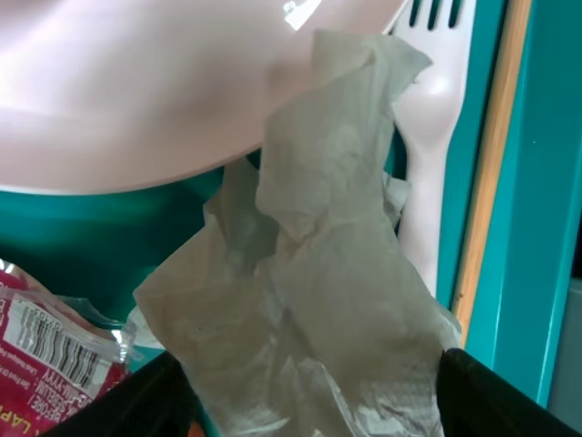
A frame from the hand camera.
Query: Distance from camera: which is greater, the surface at [100, 18] or the surface at [31, 398]? Return JSON.
Result: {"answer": "surface at [31, 398]"}
Query: I want to know how far the surface at [25, 251] is from the camera. (in m) Return JSON.
Result: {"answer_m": 0.129}
Query: Say the depth of the surface at [474, 337]. (in m) Return JSON.
Result: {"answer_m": 0.152}
Query: Length of the straight line joining the surface at [474, 337] and the surface at [235, 328], in m? Return JSON.
Result: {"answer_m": 0.109}
Query: the depth at the surface at [235, 328], in m? Return JSON.
Result: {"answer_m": 0.085}
